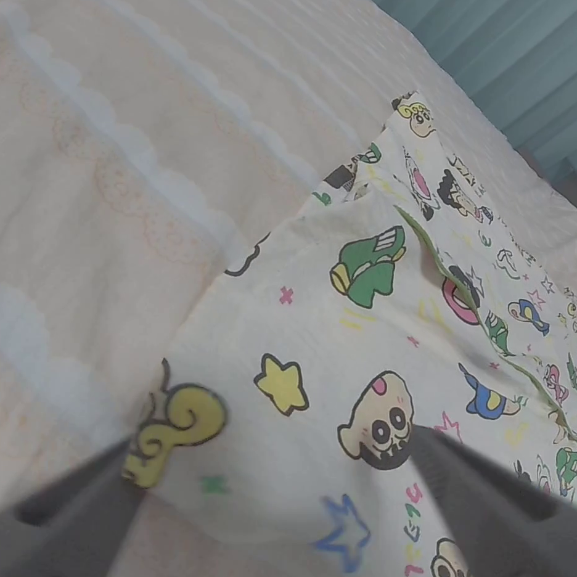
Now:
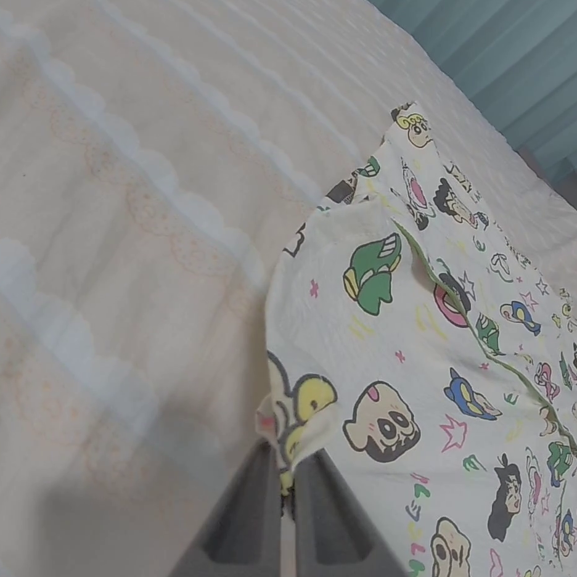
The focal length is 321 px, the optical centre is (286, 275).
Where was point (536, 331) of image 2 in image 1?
[544, 331]
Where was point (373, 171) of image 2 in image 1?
[374, 157]
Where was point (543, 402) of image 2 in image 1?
[552, 406]
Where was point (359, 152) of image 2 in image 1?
[358, 138]
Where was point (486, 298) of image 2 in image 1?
[494, 295]
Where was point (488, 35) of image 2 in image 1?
[488, 33]
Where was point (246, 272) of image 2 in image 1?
[231, 260]
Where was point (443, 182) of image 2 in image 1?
[447, 173]
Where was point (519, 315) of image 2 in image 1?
[527, 314]
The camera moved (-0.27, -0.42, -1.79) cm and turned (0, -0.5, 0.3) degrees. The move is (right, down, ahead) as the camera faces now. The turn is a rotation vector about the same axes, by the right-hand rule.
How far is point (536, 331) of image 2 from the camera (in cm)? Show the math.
Match in image 1: (544, 331)
Lens distortion: too large to triangulate
Estimated depth ~ 28.3 cm
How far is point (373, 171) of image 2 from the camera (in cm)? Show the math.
Match in image 1: (374, 157)
Lens distortion: too large to triangulate
Estimated depth ~ 23.8 cm
